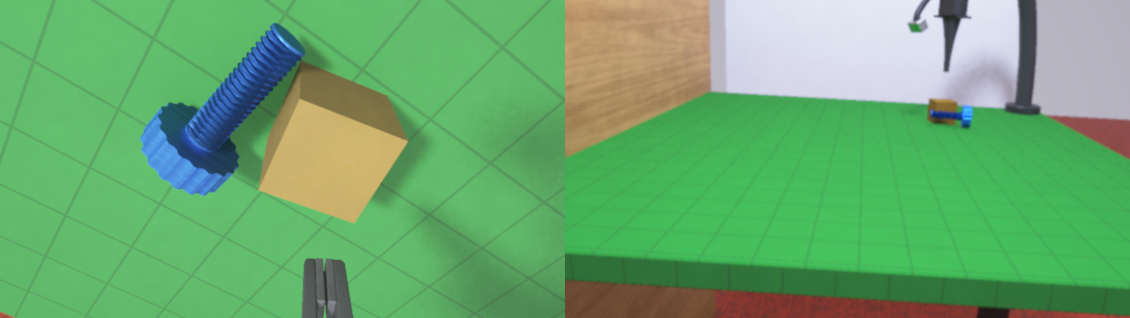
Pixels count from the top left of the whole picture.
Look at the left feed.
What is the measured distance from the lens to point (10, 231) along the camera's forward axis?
0.887 ft

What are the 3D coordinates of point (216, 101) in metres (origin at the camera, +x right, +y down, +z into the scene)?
(-0.030, -0.026, 0.178)

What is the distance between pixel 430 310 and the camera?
29.2cm

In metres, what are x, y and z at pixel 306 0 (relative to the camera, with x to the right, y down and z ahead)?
(0.011, -0.074, 0.182)

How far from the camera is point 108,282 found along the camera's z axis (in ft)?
0.962

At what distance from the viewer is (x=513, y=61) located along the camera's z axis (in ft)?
0.629

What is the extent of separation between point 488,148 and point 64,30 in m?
0.232

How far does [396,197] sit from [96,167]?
18.4 centimetres

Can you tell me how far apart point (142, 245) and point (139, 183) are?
5.3cm

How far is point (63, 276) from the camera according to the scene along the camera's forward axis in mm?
292

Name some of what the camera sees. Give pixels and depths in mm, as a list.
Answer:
- cube (330, 144): 165 mm
- bolt (201, 136): 187 mm

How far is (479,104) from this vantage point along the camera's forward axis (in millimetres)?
204

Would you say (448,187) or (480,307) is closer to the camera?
(448,187)

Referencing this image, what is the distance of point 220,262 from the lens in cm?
27.6

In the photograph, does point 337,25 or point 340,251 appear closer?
point 337,25

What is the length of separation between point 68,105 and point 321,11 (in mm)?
147

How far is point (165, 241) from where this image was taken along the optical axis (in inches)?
10.55

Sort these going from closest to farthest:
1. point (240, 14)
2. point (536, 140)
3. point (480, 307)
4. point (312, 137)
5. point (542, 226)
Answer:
point (312, 137), point (240, 14), point (536, 140), point (542, 226), point (480, 307)
